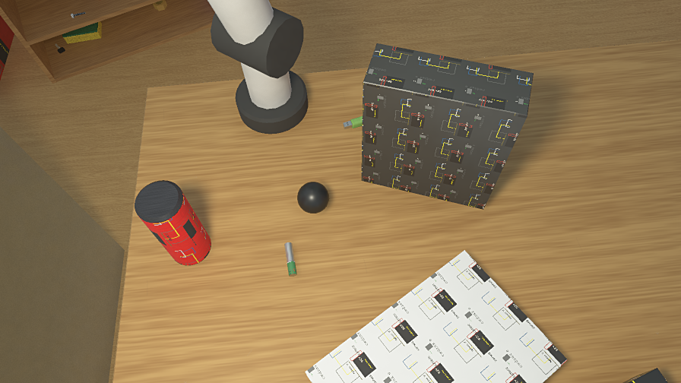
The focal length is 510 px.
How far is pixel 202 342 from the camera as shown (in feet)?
2.013

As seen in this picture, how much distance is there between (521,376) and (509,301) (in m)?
0.085

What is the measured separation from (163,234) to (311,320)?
203 mm

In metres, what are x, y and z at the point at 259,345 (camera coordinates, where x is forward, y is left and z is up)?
(0.610, 0.096, -0.183)

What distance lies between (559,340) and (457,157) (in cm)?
24.6

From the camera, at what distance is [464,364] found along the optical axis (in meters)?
0.574

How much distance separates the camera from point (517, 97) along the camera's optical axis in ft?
1.718

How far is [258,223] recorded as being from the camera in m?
0.689

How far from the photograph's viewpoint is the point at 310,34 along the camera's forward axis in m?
1.721

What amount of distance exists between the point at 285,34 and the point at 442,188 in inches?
11.07

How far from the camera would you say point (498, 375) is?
56.7 centimetres

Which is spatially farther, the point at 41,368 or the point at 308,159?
the point at 41,368

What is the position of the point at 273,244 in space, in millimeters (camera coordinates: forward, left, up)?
(674, 88, -70)

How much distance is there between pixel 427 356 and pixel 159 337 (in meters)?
0.319

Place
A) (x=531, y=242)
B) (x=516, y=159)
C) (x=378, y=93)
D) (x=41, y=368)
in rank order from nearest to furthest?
(x=378, y=93) → (x=531, y=242) → (x=516, y=159) → (x=41, y=368)

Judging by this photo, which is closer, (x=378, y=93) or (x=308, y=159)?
(x=378, y=93)

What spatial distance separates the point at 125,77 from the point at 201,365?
4.280 feet

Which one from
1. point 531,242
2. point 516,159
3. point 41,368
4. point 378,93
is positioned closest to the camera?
point 378,93

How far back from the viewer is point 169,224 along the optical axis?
22.03 inches

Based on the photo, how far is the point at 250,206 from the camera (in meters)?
0.703

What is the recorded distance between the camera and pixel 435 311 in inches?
23.80

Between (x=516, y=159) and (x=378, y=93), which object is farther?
(x=516, y=159)

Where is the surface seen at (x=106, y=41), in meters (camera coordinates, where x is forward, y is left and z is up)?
(1.712, 0.784, 0.502)
